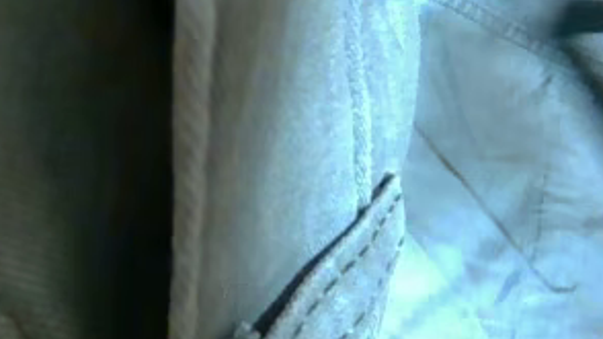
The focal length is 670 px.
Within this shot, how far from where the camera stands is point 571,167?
374 millimetres

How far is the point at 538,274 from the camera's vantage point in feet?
1.23

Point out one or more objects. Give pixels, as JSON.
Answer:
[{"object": "shorts", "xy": [15, 151]}]

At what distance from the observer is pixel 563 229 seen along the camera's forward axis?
38.0 cm

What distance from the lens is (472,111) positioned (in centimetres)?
35.9

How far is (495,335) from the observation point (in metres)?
0.37

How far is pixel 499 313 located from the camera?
1.204 ft

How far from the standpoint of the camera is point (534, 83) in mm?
362

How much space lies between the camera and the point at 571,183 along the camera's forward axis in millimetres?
376
